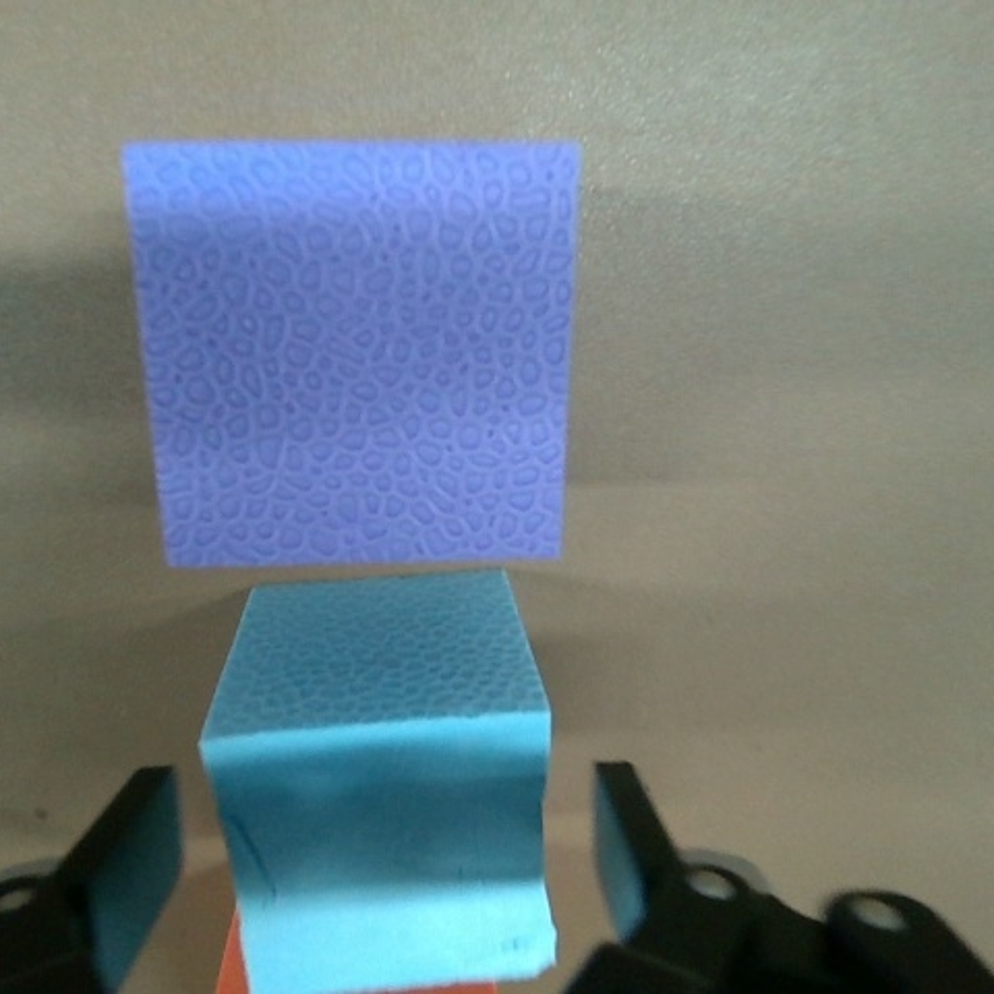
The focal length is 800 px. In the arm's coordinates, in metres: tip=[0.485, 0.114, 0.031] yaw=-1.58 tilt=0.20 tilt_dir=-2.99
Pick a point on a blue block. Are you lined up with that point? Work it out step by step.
Blue block: pixel (377, 734)
Spot straight below the gripper: (387, 791)
Gap right in the image ≈ 0.000 m
Gap up in the image ≈ 0.031 m
Image right, in the arm's axes = (cos(yaw), sin(yaw)) = (cos(-1.58), sin(-1.58)) = (-0.009, -1.000)
Image up, in the arm's axes = (-sin(yaw), cos(yaw)) = (1.000, -0.009)
Move = gap right × image right + gap up × image up = 0.000 × (-0.009, -1.000) + 0.031 × (1.000, -0.009) = (0.031, 0.000) m
Target = tip + move = (0.485, 0.114) + (0.031, 0.000) = (0.516, 0.114) m
Length of the move = √(0.031² + 0.000²) = 0.031 m
Lined up (within 0.02 m)? 0.031 ≥ 0.02, so no
